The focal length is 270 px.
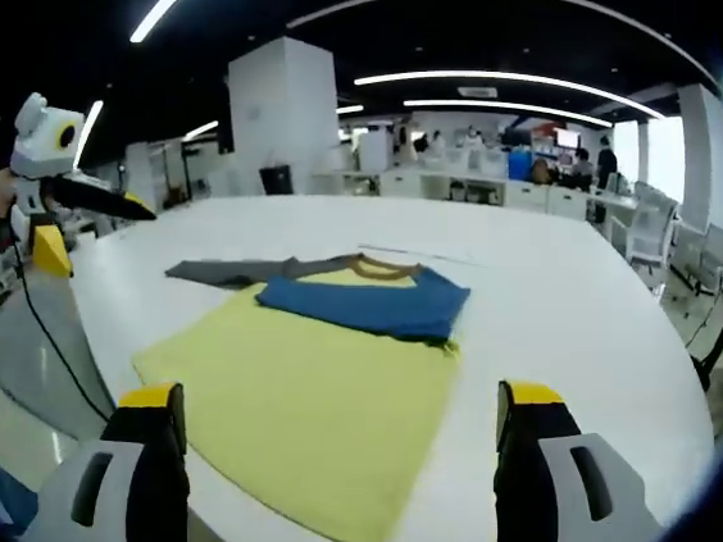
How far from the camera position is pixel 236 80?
8.690 ft

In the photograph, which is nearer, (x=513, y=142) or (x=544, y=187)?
(x=544, y=187)

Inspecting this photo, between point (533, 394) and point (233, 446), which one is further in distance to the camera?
point (233, 446)

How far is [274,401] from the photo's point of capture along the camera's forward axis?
24.1 cm

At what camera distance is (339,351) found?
1.023 feet

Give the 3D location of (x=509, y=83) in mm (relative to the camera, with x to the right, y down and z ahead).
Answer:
(3386, -4076, 4281)

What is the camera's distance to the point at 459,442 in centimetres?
19.1

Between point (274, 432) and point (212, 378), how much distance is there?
11.2cm

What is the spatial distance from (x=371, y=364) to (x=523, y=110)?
8.00 m

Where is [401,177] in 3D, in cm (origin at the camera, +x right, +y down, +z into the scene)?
(38.4, -86.6, 240.8)

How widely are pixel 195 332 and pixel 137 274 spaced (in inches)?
16.29

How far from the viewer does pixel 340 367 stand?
28.8 centimetres

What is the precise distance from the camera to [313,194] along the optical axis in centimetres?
317.1

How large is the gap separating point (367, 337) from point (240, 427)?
18.6cm

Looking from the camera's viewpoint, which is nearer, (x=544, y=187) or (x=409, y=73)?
(x=544, y=187)

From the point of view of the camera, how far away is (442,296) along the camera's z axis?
1.330 feet

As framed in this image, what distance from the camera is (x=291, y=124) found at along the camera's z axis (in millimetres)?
2644

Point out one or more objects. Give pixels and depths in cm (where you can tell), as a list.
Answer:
- T-shirt [307, 396]: 24.9 cm
- cable [49, 332]
- table [550, 291]: 40.1 cm
- white pillar [274, 113]: 266.0 cm
